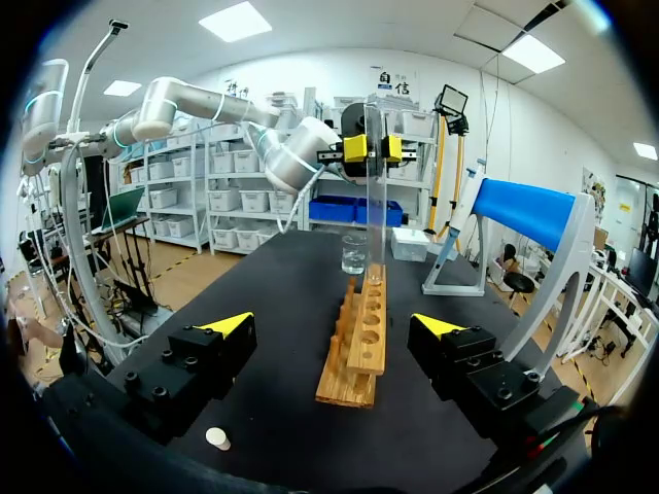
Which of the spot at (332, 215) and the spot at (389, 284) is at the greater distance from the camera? the spot at (332, 215)
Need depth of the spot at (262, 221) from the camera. 8.2 ft
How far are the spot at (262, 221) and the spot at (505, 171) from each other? 10.3 ft
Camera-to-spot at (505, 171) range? 6.6 ft
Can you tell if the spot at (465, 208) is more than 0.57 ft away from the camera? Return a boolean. true
